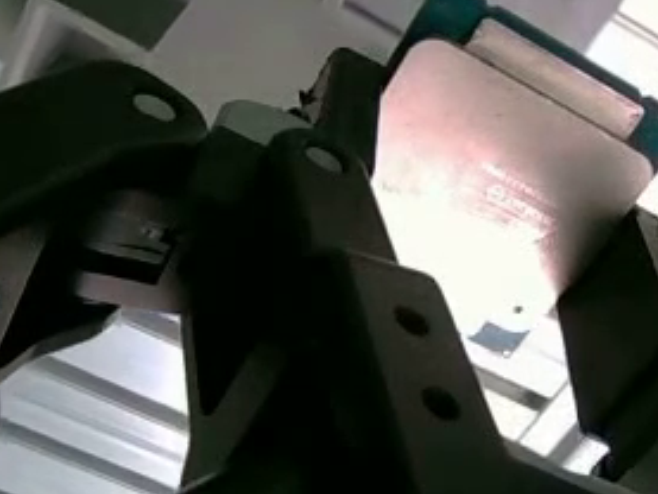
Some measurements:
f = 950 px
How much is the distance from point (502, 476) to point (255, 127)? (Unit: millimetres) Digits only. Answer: 65
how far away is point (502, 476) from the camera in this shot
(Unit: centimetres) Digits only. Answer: 7.6
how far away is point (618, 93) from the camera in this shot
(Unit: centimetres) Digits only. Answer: 13.8
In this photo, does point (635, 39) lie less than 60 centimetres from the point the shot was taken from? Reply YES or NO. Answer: YES
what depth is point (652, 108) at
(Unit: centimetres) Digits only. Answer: 13.9
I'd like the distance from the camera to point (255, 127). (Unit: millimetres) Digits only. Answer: 125
